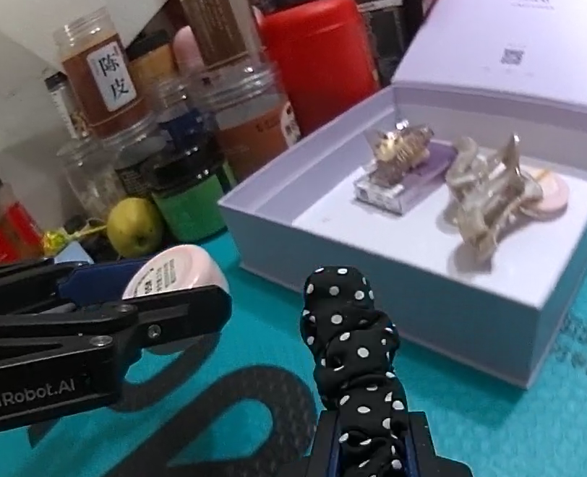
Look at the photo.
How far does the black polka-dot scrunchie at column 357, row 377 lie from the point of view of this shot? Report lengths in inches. around 4.6 in
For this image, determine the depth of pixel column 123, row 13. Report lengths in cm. around 39.1 cm
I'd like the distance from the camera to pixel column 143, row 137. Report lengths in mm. around 397 mm
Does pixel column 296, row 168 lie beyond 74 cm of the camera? no
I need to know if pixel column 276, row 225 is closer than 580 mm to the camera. yes
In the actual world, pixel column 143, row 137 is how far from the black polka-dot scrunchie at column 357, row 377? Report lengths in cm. around 35.0 cm
